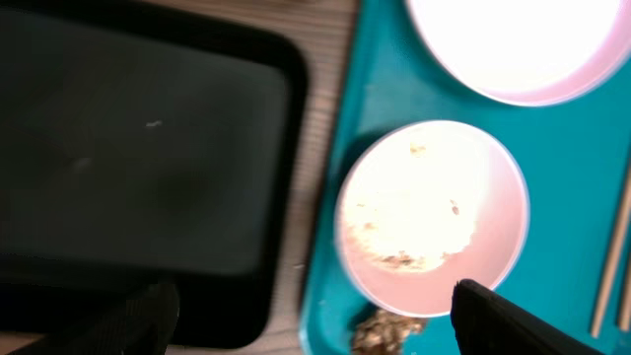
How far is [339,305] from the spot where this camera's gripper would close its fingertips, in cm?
15.6

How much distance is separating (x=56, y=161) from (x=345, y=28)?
0.205 m

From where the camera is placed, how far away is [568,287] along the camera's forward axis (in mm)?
265

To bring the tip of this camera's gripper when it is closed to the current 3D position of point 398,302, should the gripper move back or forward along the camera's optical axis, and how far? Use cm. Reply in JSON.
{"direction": "forward", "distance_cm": 10.8}

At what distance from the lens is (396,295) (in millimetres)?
208

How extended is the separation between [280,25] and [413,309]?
202 mm

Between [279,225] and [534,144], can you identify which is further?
[534,144]

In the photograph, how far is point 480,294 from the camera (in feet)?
0.266

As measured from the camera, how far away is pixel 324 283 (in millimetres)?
234

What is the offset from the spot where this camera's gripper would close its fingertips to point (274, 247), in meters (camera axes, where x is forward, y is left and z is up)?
(0.123, 0.028, -0.013)

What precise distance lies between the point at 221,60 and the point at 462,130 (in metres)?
0.156

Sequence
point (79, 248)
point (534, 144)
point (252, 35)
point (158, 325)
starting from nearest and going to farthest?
1. point (158, 325)
2. point (252, 35)
3. point (79, 248)
4. point (534, 144)

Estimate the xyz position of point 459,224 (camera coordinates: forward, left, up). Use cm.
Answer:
(22.6, -10.2, -3.2)

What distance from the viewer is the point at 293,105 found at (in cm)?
21.3

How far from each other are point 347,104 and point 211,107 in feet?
0.291

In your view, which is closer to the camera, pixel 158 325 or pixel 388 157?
pixel 158 325

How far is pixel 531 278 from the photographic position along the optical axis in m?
0.259

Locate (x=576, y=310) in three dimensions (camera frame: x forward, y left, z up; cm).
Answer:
(27.0, -22.1, -11.2)

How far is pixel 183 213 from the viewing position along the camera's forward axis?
8.43 inches

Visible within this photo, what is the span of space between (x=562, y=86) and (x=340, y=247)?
0.651 ft

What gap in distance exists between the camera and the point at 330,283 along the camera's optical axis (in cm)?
23.5

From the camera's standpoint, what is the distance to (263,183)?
219 millimetres

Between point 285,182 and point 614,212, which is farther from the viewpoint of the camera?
point 614,212

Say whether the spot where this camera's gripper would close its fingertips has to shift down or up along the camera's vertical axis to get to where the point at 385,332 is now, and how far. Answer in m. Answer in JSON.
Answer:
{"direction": "down", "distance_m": 0.074}

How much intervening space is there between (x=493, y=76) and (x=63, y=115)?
11.27 inches

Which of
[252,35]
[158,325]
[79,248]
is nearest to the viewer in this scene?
[158,325]

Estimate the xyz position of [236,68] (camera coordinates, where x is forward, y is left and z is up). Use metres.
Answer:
(0.207, 0.052, 0.071)
